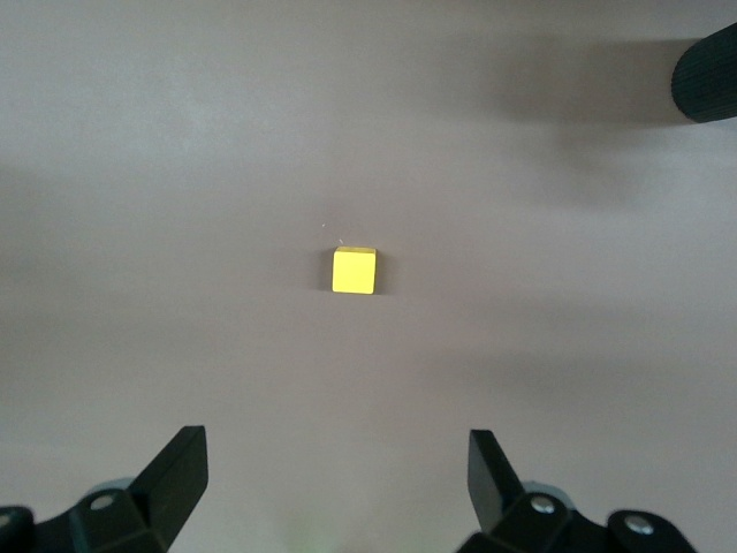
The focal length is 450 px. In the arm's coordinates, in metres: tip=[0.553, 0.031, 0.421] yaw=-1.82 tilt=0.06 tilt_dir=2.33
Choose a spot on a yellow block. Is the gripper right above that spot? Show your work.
Yellow block: pixel (354, 264)
Going straight down, the gripper lands at: (369, 275)
Offset right in the image ≈ -0.018 m
Offset up in the image ≈ 0.013 m
Image right, in the arm's axes = (cos(yaw), sin(yaw)) = (cos(-1.82), sin(-1.82)) = (-0.247, -0.969)
Image up, in the arm's axes = (-sin(yaw), cos(yaw)) = (0.969, -0.247)
Move = offset right × image right + offset up × image up = -0.018 × (-0.247, -0.969) + 0.013 × (0.969, -0.247) = (0.017, 0.014) m
New position = tip + move = (0.553, 0.031) + (0.017, 0.014) = (0.570, 0.045) m
Distance to move = √(0.017² + 0.014²) = 0.022 m
Lined up (within 0.02 m)? 0.022 ≥ 0.02, so no
